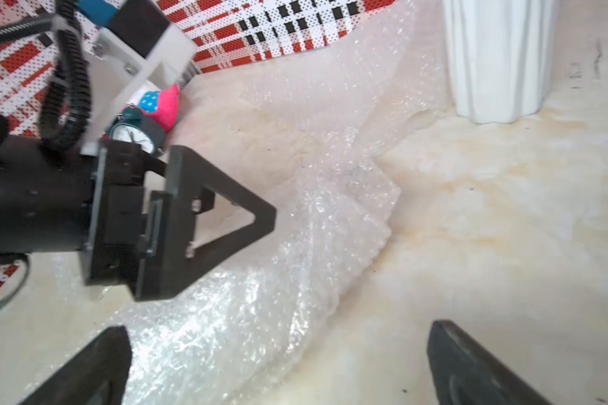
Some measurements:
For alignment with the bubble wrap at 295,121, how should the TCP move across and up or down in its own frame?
1.1 inches right / 2.4 inches down
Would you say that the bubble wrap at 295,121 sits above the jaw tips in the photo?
yes
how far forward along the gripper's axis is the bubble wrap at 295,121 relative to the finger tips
16.1 inches
